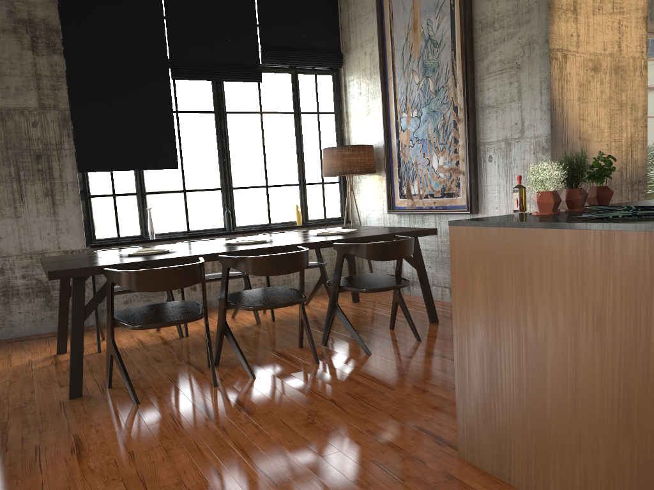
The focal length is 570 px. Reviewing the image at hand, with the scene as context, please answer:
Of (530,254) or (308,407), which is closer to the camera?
(530,254)

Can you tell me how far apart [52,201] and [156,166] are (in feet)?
4.33

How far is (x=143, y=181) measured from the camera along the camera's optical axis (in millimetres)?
7292

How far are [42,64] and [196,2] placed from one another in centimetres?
209

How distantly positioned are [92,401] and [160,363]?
932 millimetres

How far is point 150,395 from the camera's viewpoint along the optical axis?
4324 mm

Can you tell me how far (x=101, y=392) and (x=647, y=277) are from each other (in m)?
3.95

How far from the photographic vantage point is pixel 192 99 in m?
7.52

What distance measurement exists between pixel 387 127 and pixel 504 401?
5.47 meters

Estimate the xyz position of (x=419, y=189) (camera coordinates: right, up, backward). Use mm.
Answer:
(1165, 936, -7146)

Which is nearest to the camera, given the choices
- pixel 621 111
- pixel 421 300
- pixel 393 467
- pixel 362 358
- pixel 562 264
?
pixel 562 264

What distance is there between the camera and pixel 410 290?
7.67m

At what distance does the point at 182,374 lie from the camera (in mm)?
4801

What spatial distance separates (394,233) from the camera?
569cm

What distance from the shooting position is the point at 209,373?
477 centimetres

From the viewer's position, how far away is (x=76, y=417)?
13.0ft

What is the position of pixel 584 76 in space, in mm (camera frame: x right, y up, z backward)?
(2532, 1833, -5561)

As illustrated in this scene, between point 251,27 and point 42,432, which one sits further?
point 251,27

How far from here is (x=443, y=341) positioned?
5285 mm

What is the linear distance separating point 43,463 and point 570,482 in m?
2.81

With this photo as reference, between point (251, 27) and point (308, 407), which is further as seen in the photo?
point (251, 27)

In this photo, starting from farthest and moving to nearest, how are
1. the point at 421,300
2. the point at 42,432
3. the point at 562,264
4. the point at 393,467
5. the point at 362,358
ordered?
1. the point at 421,300
2. the point at 362,358
3. the point at 42,432
4. the point at 393,467
5. the point at 562,264

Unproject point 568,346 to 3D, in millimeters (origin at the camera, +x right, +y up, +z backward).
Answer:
(986, -342, -2315)
